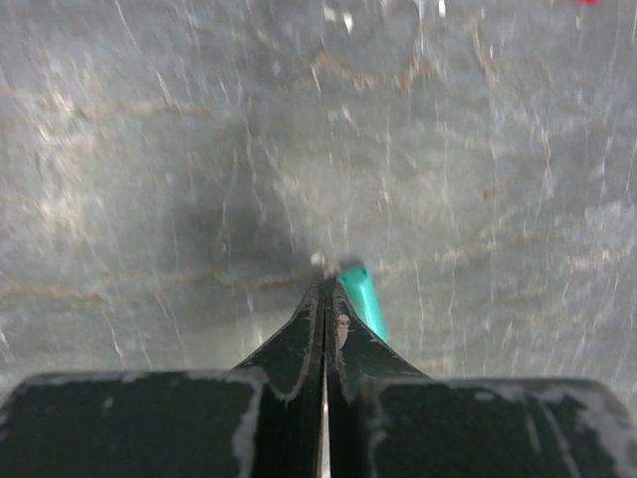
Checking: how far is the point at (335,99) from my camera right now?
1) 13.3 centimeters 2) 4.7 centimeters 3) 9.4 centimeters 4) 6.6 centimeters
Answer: 1
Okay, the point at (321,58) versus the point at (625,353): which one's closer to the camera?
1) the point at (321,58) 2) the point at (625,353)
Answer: 1
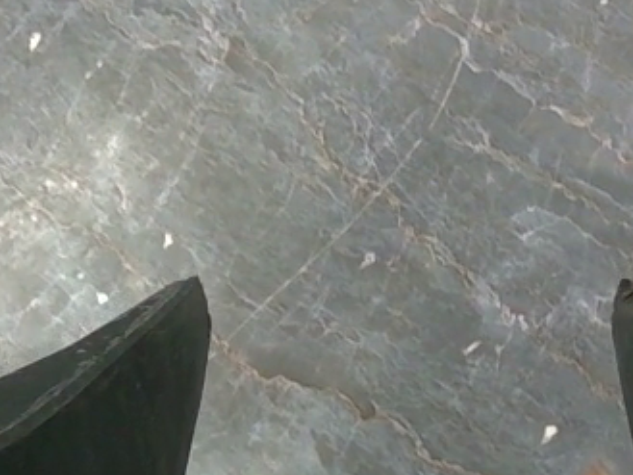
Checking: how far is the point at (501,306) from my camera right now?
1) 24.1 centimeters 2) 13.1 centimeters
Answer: 1
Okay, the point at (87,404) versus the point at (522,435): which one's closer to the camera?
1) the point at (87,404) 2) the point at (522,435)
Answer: 1
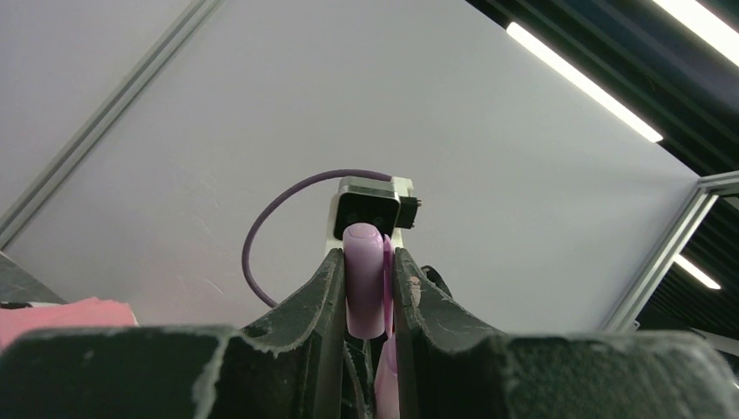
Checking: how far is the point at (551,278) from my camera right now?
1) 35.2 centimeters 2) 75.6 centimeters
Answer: 2
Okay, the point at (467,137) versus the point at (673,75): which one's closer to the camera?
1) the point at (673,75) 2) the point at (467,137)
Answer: 2
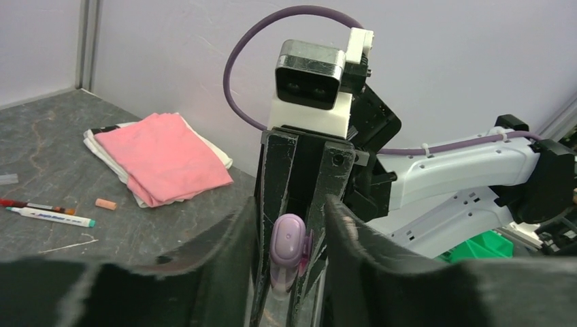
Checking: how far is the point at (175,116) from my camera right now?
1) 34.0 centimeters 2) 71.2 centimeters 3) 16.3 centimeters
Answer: 2
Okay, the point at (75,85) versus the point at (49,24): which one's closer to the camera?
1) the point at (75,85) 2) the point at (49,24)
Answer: 2
